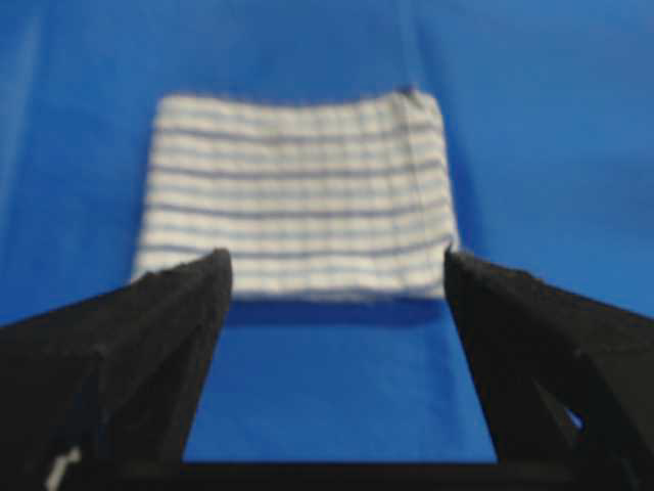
the point at (317,180)/the point at (353,447) closer to camera = The point at (353,447).
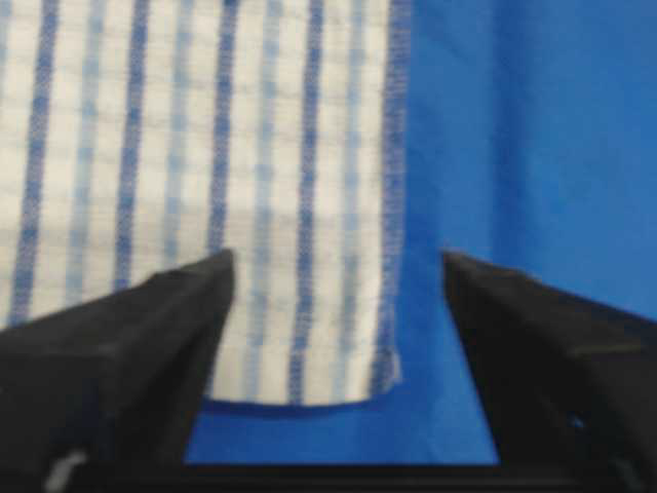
the point at (437,148)/the point at (162,442) closer to camera = The point at (162,442).
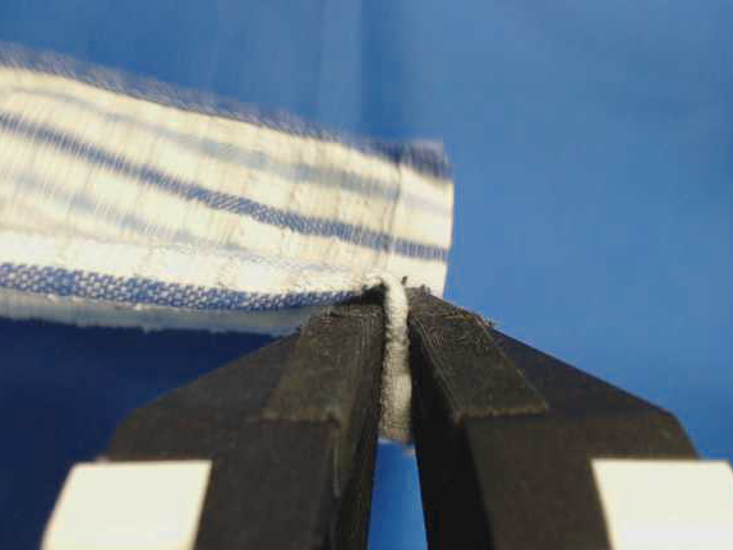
the point at (429,46)/the point at (33,65) closer to camera = The point at (33,65).
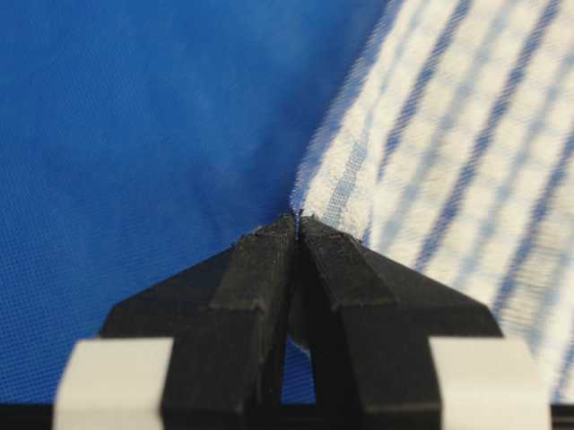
the point at (349,277)/the point at (152,151) closer to camera = The point at (349,277).
